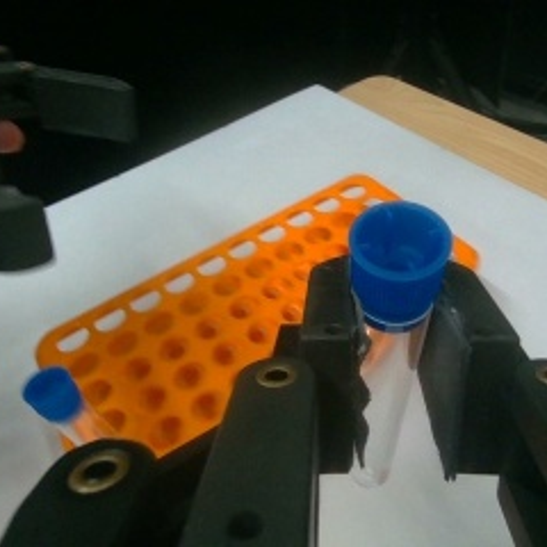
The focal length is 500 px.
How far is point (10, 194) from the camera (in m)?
0.14
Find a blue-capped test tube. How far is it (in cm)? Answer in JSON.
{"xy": [53, 393], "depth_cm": 17.6}
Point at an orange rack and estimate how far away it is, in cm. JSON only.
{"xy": [156, 347], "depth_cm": 27.2}
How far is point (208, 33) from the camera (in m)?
1.05
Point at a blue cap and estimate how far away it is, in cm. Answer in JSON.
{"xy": [402, 240], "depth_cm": 7.1}
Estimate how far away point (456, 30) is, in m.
1.44
